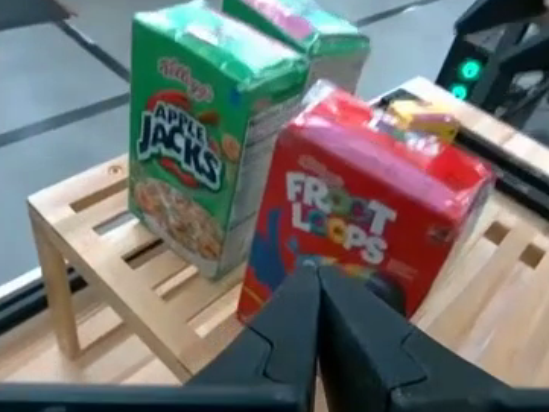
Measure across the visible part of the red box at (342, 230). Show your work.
Actual size ≈ 7.1 cm
Edges: (265, 191), (436, 277)
Size in pixels = √((436 - 265)² + (277 - 191)²) = 191 px
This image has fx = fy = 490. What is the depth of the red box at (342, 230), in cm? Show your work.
Depth = focal length · actual size / size in pixels = 490 · 7.1 / 191 = 18.2 cm
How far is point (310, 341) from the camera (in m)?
0.069
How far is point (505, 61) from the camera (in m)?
0.308
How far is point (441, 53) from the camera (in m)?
3.098
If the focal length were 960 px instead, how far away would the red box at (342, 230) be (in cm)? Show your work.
Depth = focal length · actual size / size in pixels = 960 · 7.1 / 191 = 35.7 cm
